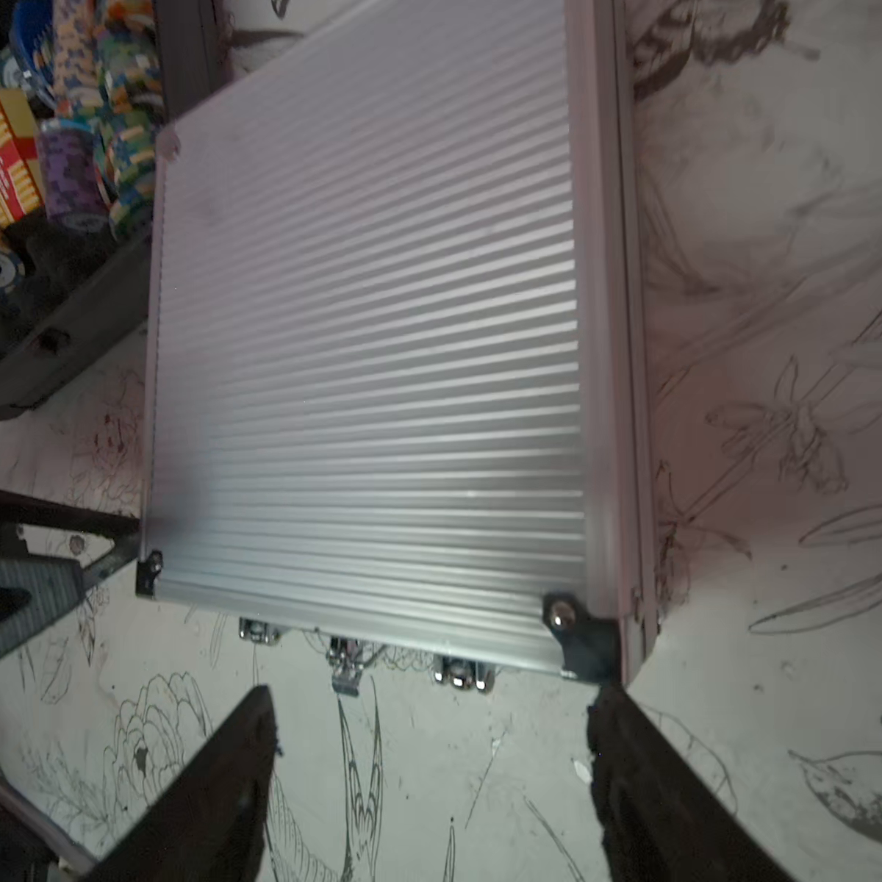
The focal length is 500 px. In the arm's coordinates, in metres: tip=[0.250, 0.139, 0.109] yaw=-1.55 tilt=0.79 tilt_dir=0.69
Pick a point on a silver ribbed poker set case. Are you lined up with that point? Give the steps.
Silver ribbed poker set case: pixel (398, 488)
Spot straight below the gripper: (515, 661)
Offset right in the picture ≈ -0.038 m
Offset up in the picture ≈ 0.042 m
Picture right, in the arm's axes = (cos(yaw), sin(yaw)) = (cos(-1.55), sin(-1.55)) = (0.021, -1.000)
Picture up, in the arm's axes = (-sin(yaw), cos(yaw)) = (1.000, 0.021)
Move = offset right × picture right + offset up × picture up = -0.038 × (0.021, -1.000) + 0.042 × (1.000, 0.021) = (0.041, 0.039) m
New position = tip + move = (0.250, 0.139) + (0.041, 0.039) = (0.291, 0.178) m
Distance to move = √(0.041² + 0.039²) = 0.057 m
Lined up (within 0.02 m)? 0.057 ≥ 0.02, so no
